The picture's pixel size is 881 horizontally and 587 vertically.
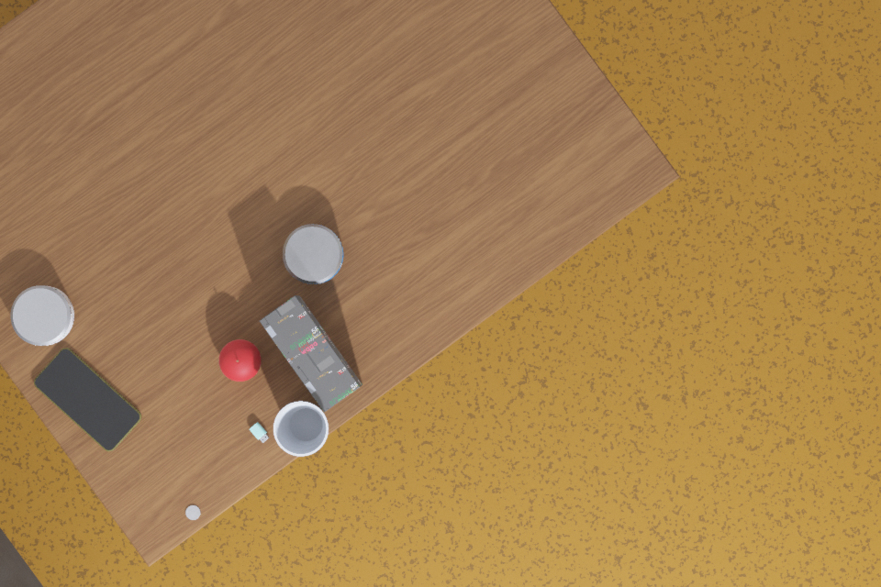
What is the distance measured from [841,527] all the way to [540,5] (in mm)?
1160

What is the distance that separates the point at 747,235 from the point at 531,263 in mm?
740

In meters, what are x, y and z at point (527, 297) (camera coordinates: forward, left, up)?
(3.397, -0.151, -0.007)

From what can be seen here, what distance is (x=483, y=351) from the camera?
3396 mm

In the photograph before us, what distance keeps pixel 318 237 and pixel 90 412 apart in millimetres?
411

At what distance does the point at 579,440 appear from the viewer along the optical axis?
133.60 inches

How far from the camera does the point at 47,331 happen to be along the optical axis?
2.745 m

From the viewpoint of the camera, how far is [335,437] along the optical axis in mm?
3394

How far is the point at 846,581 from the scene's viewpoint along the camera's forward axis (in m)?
3.390

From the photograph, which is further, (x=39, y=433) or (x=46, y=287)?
(x=39, y=433)

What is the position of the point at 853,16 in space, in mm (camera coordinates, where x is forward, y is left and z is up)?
(3402, -722, 485)

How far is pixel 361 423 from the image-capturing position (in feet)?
11.137

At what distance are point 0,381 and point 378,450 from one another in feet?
2.199

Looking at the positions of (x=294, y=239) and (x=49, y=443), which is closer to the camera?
(x=294, y=239)

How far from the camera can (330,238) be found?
2746 mm

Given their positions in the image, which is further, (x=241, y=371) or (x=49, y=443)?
(x=49, y=443)

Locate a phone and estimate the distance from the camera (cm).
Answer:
(87, 399), 277.1 cm

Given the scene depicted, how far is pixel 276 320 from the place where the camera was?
8.816 feet
